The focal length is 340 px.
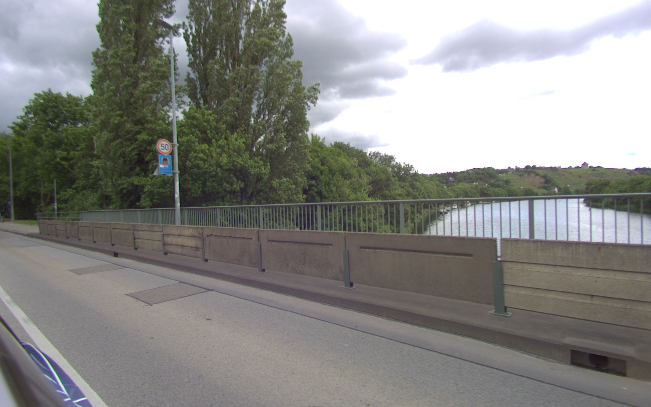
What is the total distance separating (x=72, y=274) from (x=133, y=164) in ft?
69.8

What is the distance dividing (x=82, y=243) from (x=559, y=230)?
17.4m

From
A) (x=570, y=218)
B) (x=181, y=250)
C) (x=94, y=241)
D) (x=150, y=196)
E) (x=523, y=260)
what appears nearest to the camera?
(x=523, y=260)

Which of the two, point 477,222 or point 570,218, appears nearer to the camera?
point 570,218

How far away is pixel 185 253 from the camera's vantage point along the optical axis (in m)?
8.41

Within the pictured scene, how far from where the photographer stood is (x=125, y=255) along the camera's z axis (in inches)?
405

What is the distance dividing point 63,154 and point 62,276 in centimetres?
3577

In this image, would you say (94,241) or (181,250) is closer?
(181,250)

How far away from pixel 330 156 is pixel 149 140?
32.6 meters

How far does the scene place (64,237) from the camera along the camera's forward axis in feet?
54.0

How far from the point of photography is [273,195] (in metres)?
27.6

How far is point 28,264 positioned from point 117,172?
17.9m

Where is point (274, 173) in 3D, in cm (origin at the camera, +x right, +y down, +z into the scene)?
(-422, -256, 3105)

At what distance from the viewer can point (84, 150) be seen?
31884mm

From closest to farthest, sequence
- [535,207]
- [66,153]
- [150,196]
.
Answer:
[535,207], [150,196], [66,153]

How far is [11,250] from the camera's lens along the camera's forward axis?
48.4 ft

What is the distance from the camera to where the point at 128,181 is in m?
26.7

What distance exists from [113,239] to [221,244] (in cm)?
680

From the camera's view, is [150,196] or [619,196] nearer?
[619,196]

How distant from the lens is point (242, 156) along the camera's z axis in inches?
1001

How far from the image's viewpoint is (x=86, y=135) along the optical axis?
3308cm

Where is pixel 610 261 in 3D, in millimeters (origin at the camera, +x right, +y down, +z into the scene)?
(2659, 525, 3098)

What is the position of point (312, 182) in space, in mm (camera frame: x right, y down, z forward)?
(-1140, -2669, 46526)
